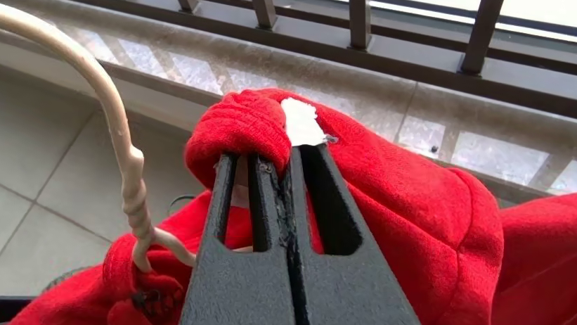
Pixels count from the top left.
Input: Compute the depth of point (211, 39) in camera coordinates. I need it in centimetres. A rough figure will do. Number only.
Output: 69
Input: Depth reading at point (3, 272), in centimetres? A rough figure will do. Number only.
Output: 88
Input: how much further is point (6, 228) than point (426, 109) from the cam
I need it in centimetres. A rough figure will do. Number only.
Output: 34
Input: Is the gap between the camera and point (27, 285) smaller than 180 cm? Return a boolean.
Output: true
